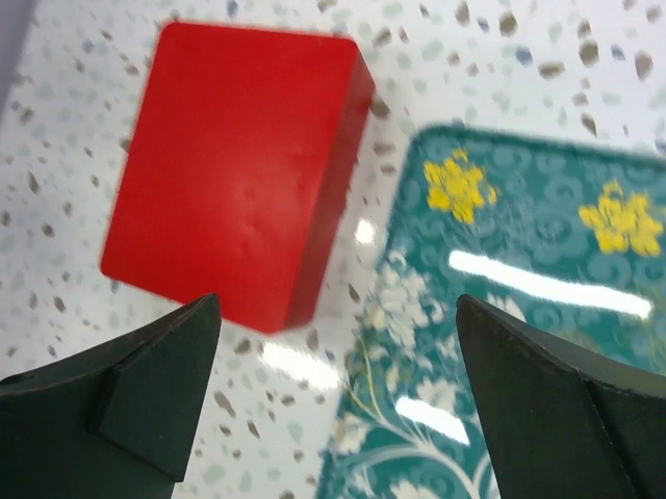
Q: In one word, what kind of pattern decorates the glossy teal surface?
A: Floral
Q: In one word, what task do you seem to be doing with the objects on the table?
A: Pick-and-place
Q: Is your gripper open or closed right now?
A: It is open
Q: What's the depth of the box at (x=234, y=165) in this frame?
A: 34.3 centimetres
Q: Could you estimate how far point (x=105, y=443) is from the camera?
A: 7.7 centimetres
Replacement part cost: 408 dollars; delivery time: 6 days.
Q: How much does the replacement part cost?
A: 408 dollars
